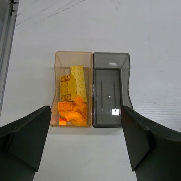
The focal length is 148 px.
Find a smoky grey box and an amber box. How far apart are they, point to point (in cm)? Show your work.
Smoky grey box: at (110, 91), depth ≈ 36.3 cm
Amber box: at (72, 60), depth ≈ 34.9 cm
Gap across the image ≈ 11.5 cm
Depth gap = 36.3 - 34.9 = 1.4 cm
Total distance = √(gap across the image² + depth gap²) = √(11.5² + 1.4²) = 11.6 cm
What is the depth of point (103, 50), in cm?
39.7
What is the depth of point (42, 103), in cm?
35.2
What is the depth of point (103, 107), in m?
0.351
